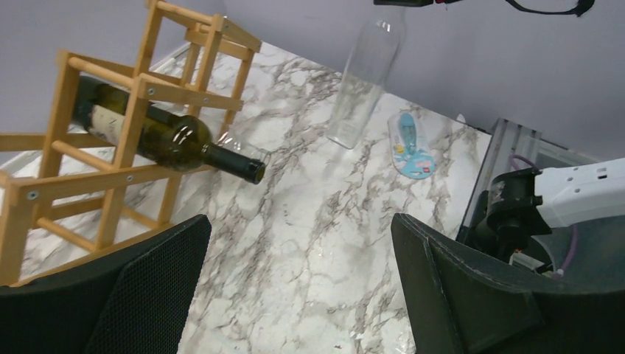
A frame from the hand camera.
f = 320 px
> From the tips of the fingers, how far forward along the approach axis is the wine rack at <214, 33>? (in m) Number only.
0.345
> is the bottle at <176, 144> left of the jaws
yes
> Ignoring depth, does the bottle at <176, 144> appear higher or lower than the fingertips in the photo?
higher
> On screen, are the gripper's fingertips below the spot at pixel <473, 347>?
no
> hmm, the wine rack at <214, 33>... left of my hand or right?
left
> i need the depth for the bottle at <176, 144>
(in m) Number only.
0.384
